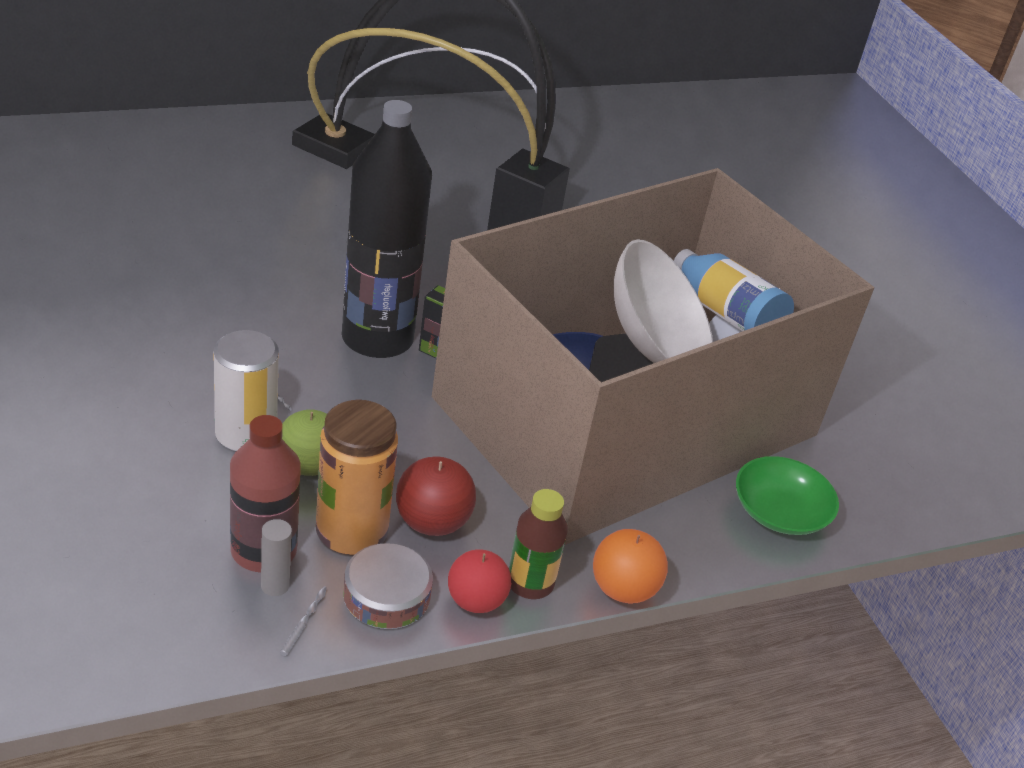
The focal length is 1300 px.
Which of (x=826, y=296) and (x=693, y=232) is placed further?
(x=693, y=232)

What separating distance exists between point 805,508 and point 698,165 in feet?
2.393

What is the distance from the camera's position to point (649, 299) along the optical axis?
1.465 metres

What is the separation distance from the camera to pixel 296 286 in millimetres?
1634

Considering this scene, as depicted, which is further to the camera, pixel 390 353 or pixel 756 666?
pixel 756 666

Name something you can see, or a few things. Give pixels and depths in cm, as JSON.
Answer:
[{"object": "bowl", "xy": [786, 495], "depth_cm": 145.9}]

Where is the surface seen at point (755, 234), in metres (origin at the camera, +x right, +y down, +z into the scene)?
(0.286, -0.176, 1.532)

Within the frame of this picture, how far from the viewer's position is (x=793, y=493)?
1463mm

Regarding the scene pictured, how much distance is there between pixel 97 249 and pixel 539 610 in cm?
75.8

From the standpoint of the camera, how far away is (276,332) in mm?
1560

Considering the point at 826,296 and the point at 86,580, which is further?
the point at 826,296

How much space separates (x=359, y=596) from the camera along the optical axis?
1.230 metres

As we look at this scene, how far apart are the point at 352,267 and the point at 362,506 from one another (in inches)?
13.35

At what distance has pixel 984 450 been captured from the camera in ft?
5.158

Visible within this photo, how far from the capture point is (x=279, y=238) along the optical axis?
5.599 feet

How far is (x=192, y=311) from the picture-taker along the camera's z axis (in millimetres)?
1569

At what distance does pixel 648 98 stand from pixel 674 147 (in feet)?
0.505

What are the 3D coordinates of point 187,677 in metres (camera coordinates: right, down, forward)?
(-0.293, 0.265, 1.175)
